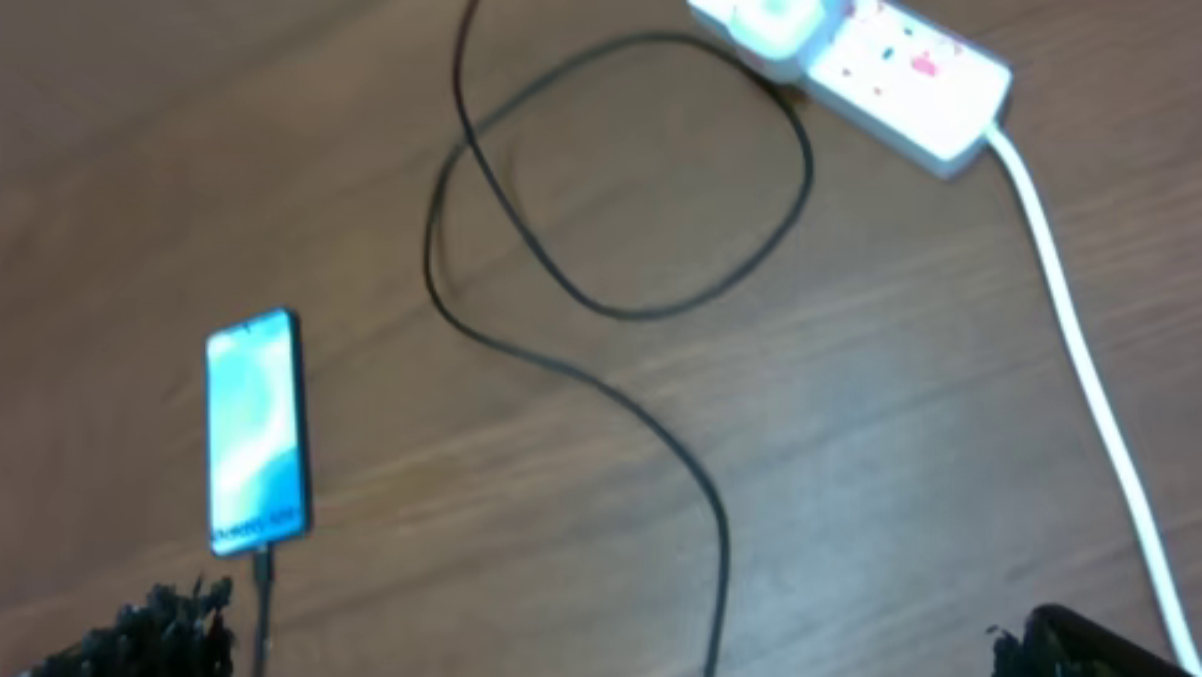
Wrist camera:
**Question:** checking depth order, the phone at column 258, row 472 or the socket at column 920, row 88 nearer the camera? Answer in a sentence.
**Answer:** Of the phone at column 258, row 472 and the socket at column 920, row 88, the lower depth value goes to the socket.

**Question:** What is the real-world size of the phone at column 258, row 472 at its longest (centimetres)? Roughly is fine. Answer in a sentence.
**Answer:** Lengthwise, the phone at column 258, row 472 comes in at around 16 centimetres.

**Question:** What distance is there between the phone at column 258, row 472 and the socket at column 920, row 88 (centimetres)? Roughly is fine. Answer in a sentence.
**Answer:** A string stretched from the phone at column 258, row 472 to the socket at column 920, row 88 would measure 47 centimetres.

